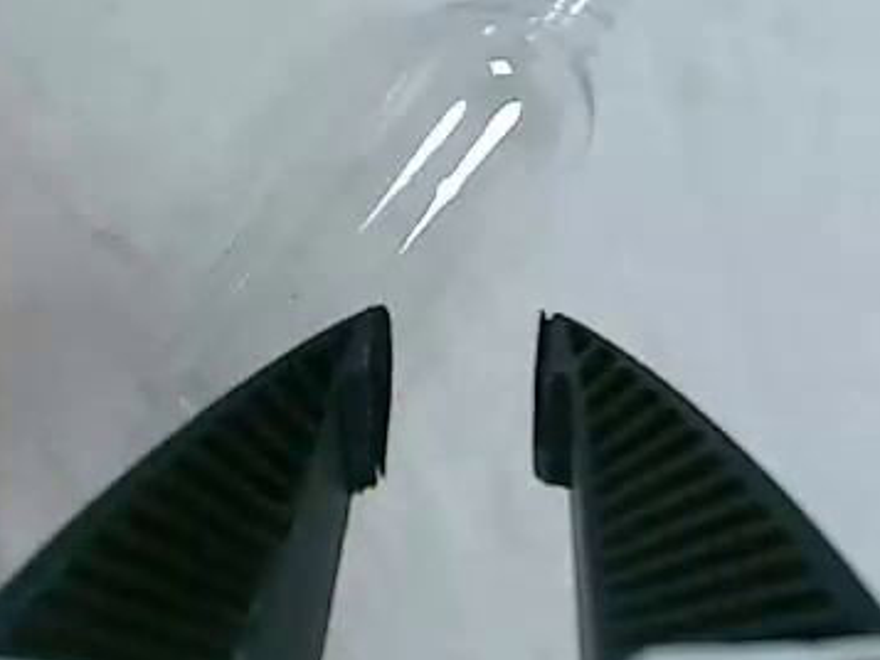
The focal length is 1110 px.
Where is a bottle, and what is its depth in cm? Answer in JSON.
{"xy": [422, 156], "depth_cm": 23.8}
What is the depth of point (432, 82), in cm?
24.1
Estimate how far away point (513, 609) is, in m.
0.222
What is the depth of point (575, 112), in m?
0.238
